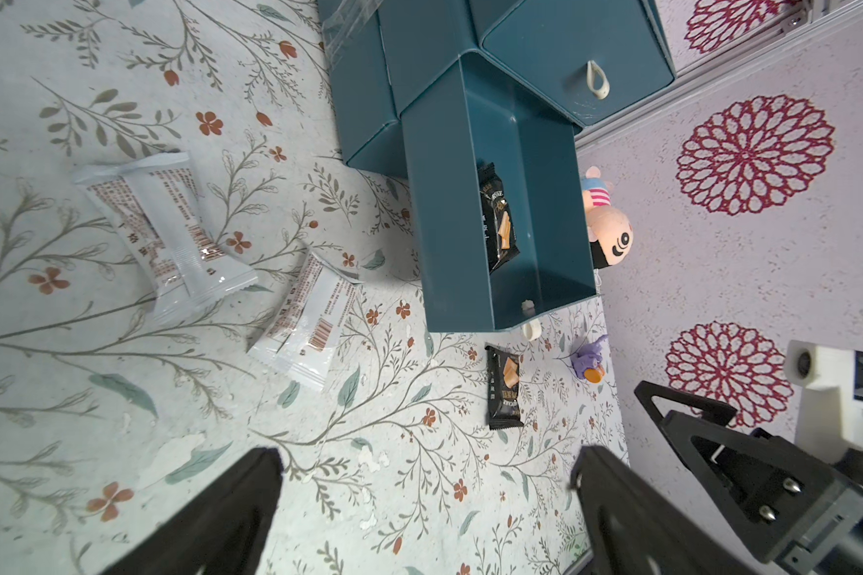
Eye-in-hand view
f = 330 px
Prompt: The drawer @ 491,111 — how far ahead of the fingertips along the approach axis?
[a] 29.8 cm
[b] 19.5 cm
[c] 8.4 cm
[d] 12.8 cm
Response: a

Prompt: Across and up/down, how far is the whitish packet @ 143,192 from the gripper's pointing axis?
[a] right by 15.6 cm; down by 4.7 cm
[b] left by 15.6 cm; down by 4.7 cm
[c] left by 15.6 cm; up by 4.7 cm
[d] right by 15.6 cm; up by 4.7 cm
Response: c

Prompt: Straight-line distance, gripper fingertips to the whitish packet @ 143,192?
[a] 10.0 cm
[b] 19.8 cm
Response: b

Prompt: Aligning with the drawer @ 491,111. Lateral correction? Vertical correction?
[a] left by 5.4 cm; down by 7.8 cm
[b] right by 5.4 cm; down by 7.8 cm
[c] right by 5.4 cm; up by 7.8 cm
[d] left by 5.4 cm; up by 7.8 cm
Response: c

